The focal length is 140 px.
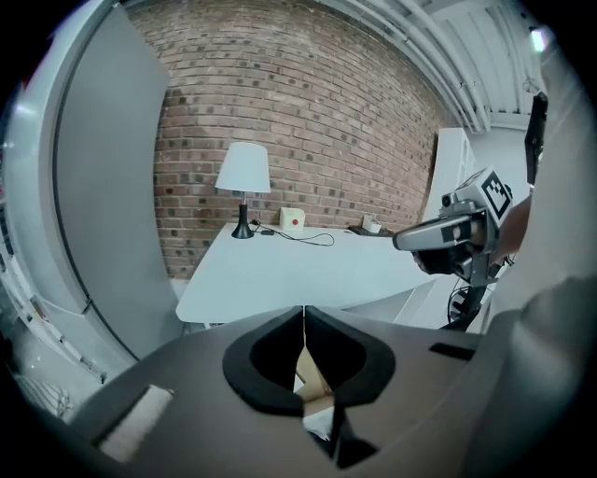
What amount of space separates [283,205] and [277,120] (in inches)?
18.11

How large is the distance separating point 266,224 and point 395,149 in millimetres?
1121

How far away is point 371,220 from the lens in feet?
3.301

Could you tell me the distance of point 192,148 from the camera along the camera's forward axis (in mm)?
519

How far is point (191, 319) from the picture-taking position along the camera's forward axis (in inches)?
7.64

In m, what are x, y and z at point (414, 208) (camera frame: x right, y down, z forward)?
(1.132, -0.281, 1.194)

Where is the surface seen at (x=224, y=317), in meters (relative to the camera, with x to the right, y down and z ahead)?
(-0.143, 0.149, 0.217)

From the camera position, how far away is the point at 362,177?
2.886 feet

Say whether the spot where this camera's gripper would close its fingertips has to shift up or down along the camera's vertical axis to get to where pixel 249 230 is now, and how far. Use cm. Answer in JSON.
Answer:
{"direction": "up", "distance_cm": 8.1}

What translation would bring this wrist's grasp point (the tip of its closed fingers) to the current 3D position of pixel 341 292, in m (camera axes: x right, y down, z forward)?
(0.092, 0.091, 0.229)

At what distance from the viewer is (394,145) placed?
86.0 cm

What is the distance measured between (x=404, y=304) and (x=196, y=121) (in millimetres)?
1385

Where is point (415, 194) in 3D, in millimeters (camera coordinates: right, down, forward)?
(1100, -408, 1130)

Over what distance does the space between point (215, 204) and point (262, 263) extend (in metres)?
0.487

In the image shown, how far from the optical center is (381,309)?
716 mm

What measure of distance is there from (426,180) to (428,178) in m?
0.051

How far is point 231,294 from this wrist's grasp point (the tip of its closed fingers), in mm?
241

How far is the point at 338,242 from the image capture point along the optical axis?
696mm

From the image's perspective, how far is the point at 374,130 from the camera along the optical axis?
0.772 metres

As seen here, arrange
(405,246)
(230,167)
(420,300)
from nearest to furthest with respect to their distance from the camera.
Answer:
(405,246)
(230,167)
(420,300)

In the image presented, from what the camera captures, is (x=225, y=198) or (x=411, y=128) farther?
(x=411, y=128)

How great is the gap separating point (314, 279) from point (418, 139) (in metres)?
1.529

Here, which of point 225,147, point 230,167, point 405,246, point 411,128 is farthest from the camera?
point 411,128

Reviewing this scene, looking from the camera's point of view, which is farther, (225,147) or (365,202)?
(365,202)

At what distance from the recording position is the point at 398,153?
0.901 metres

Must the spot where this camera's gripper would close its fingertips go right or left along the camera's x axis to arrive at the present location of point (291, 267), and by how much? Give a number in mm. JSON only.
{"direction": "left", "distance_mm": 41}

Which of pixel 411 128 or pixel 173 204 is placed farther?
pixel 411 128
